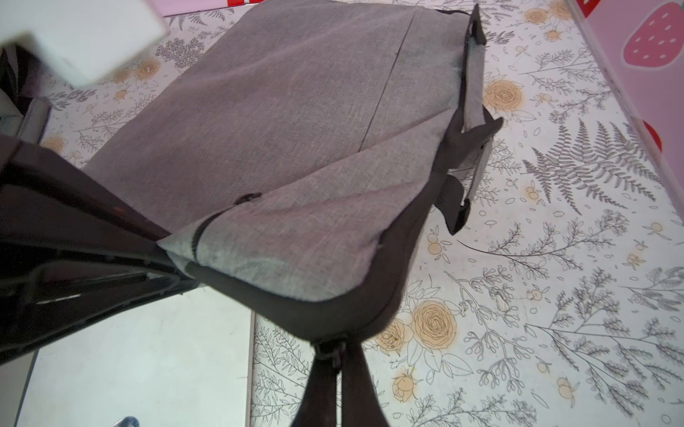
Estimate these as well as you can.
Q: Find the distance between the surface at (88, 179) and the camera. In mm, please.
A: 90 mm
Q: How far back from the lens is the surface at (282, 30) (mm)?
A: 241 mm
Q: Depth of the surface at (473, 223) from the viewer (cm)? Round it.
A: 25 cm
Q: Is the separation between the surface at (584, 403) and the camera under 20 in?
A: yes
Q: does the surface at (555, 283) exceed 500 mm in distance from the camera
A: no
